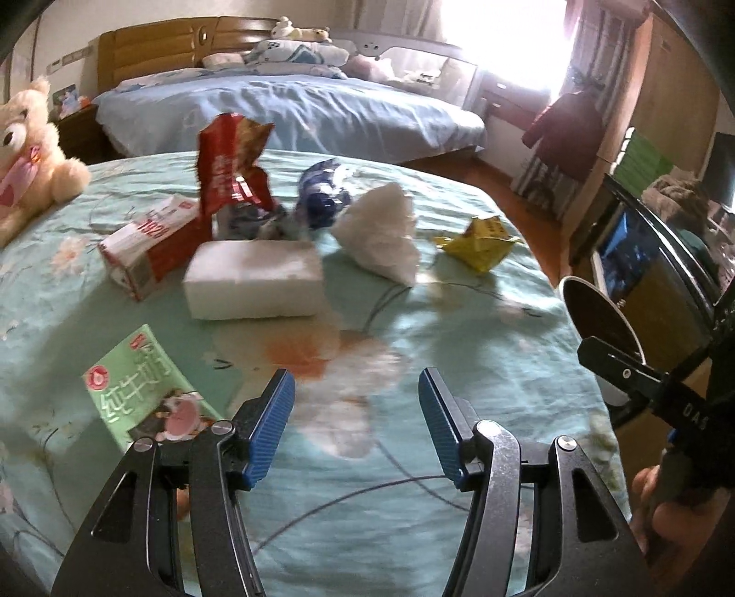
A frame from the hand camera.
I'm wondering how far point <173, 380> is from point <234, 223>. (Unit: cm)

12.6 centimeters

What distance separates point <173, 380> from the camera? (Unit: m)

0.100 meters

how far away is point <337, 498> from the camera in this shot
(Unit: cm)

10.6 centimeters

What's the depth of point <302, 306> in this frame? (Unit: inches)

6.4 inches

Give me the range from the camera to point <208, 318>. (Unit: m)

0.149 meters

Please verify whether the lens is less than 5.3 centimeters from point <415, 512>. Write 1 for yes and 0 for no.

0

